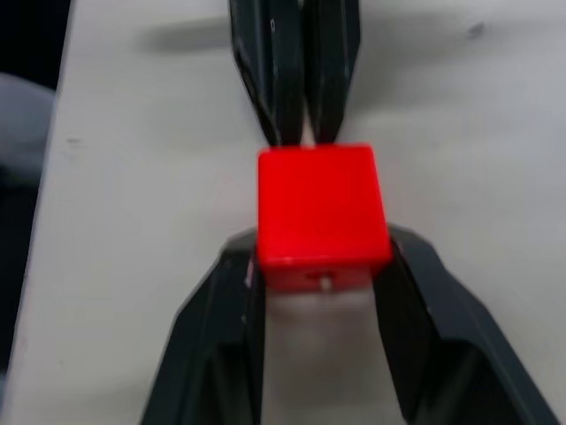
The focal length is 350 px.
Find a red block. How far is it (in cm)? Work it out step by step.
Pixel: (323, 236)
Endpoints: (259, 221), (384, 215)
Size in pixels = √((384 - 259)² + (221 - 215)²) = 125 px
Actual size ≈ 2.7 cm
Distance = focal length · actual size / size in pixels = 350 · 2.7 / 125 = 7.6 cm
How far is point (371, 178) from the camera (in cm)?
7.9
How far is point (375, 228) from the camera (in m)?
0.074
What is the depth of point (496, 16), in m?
0.139
